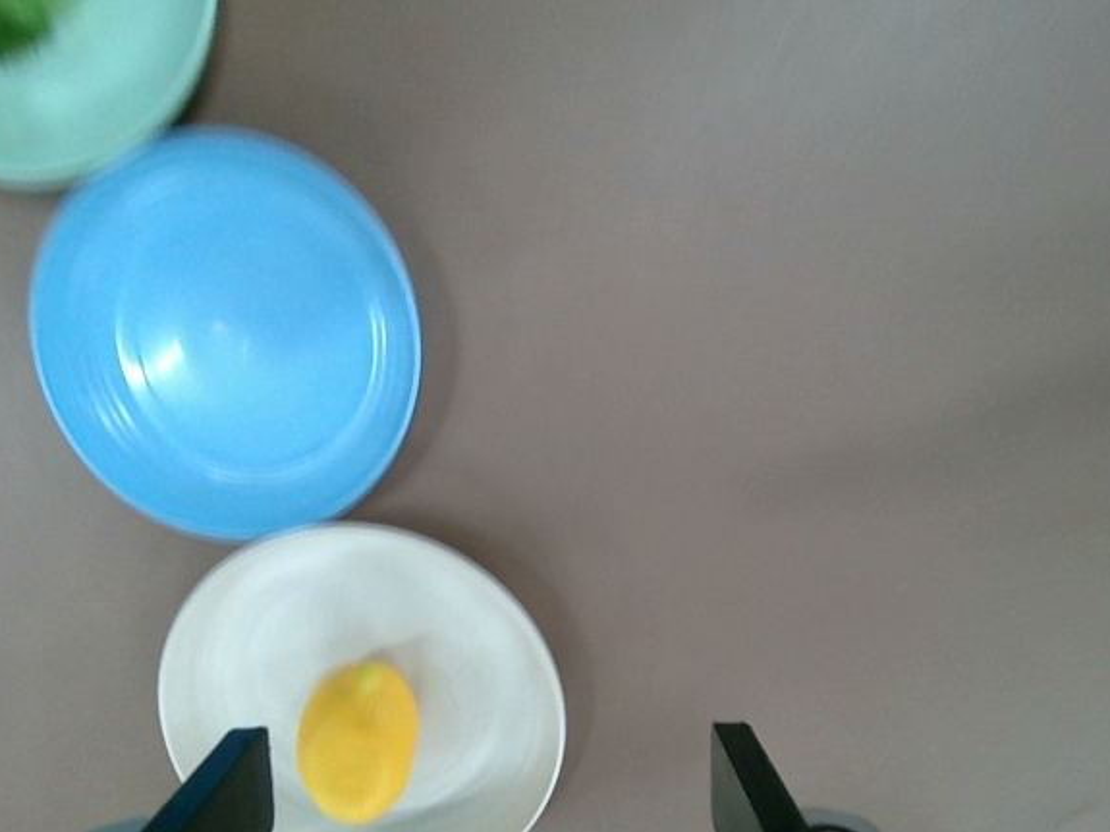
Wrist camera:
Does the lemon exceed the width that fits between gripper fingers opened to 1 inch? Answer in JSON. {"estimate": true}
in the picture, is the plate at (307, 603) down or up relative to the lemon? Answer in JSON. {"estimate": "up"}
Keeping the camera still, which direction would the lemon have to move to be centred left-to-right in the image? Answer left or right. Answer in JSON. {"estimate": "right"}
